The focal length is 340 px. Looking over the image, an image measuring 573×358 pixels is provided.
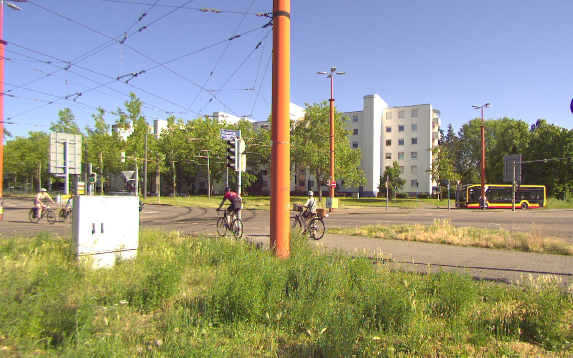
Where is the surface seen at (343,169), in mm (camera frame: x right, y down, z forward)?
(9080, -1476, 53741)

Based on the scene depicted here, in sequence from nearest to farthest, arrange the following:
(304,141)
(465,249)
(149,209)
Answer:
(465,249) < (149,209) < (304,141)

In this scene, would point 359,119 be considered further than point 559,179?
Yes

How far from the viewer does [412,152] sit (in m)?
70.1

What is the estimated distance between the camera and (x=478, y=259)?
25.0ft

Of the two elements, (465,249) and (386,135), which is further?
(386,135)

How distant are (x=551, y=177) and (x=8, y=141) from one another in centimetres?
10043

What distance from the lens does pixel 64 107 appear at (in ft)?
187

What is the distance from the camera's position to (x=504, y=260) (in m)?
7.51

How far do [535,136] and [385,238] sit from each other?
213 ft

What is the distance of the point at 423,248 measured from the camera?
9.17 metres

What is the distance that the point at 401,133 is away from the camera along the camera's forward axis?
234ft

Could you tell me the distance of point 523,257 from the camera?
7.97m

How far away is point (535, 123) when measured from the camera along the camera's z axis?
251 ft

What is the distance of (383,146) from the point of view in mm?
73077

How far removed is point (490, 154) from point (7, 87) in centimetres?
8252

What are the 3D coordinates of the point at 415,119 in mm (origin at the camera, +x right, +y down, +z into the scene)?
(26599, -11673, 69884)

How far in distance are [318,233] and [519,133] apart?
264 ft

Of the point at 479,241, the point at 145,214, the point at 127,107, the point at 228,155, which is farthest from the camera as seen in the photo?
the point at 127,107

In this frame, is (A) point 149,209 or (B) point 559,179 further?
(B) point 559,179

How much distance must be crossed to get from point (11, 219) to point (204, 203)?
67.4 ft

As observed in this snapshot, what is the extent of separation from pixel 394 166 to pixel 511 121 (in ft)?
114

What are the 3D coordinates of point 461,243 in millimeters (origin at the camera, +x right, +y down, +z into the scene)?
(5208, 1859, 9991)
